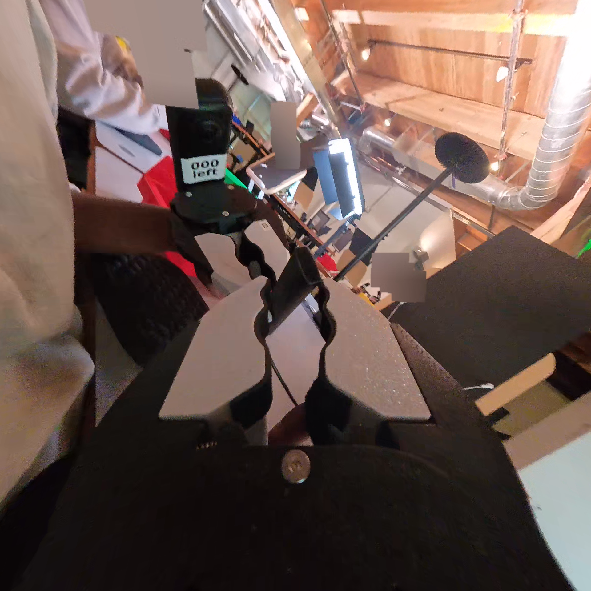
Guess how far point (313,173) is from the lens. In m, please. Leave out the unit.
2.85
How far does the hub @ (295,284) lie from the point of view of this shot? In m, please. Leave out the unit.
0.12
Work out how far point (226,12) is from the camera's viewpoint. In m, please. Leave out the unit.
4.73
